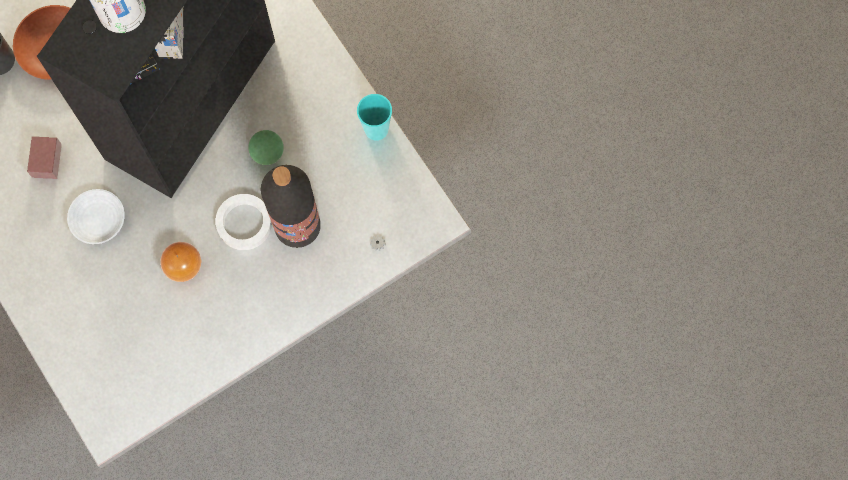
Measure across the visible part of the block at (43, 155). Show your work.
Physical size ≈ 7.7 cm
Endpoints: (41, 177), (46, 137)
Size in the image = √((46 − 41)² + (177 − 137)²) = 40 px
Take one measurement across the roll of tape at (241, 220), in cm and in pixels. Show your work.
Physical size ≈ 10.7 cm
Endpoints: (233, 196), (252, 248)
Size in the image = √((252 − 233)² + (248 − 196)²) = 55 px
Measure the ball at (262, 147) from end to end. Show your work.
Physical size ≈ 6.5 cm
Endpoints: (248, 147), (283, 147)
Size in the image = 283 − 248 = 35 px
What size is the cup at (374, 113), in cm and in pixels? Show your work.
Physical size ≈ 8.6 cm
Endpoints: (374, 94), (374, 139)
Size in the image = 139 − 94 = 45 px
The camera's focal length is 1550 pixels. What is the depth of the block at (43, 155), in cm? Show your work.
Depth = focal length × physical size ÷ size in the image = 1550 × 7.7 ÷ 40 = 298.4 cm
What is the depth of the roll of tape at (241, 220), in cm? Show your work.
Depth = focal length × physical size ÷ size in the image = 1550 × 10.7 ÷ 55 = 301.5 cm
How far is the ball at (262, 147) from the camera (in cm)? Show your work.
Depth = focal length × physical size ÷ size in the image = 1550 × 6.5 ÷ 35 = 287.9 cm
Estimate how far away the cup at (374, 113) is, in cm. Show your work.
Depth = focal length × physical size ÷ size in the image = 1550 × 8.6 ÷ 45 = 296.2 cm
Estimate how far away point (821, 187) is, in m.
3.597
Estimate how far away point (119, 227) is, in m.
2.914
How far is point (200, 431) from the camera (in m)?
3.459
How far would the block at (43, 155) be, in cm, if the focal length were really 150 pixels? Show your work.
Depth = focal length × physical size ÷ size in the image = 150 × 7.7 ÷ 40 = 28.9 cm
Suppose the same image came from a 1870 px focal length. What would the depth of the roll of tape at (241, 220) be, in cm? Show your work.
Depth = focal length × physical size ÷ size in the image = 1870 × 10.7 ÷ 55 = 363.8 cm
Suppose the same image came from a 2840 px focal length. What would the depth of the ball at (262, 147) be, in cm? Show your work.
Depth = focal length × physical size ÷ size in the image = 2840 × 6.5 ÷ 35 = 527.4 cm
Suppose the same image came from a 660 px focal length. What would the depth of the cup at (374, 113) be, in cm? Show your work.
Depth = focal length × physical size ÷ size in the image = 660 × 8.6 ÷ 45 = 126.1 cm
